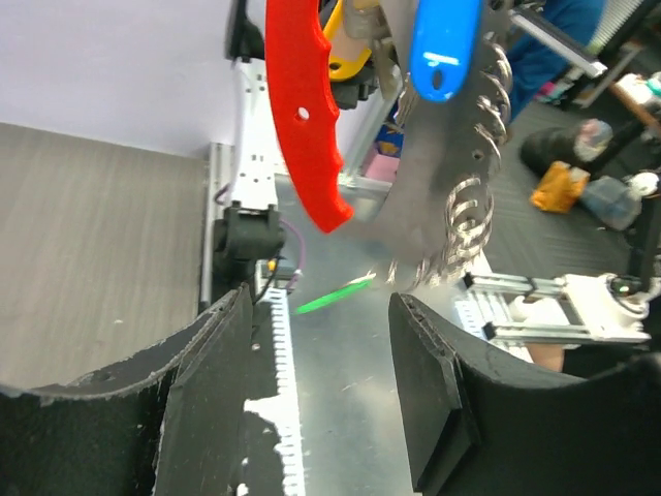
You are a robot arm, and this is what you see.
Q1. Depth of the surface at (217, 326) from the viewer (meters)?
A1. Roughly 0.105m

Q2. Depth of the surface at (139, 106) from the viewer (meters)?
A2. Roughly 0.706m

Q3. Depth of the surface at (633, 348) from the viewer (meters)?
A3. Roughly 0.934m

Q4. Depth of the surface at (457, 132) from the viewer (meters)?
A4. Roughly 0.136m

Q5. Depth of the surface at (127, 140) from the viewer (meters)?
A5. Roughly 0.746m

Q6. Depth of the surface at (640, 97) from the viewer (meters)?
A6. Roughly 2.351m

Q7. How far is the surface at (128, 219) from where the picture was taken (meters)?
A7. Roughly 0.633m

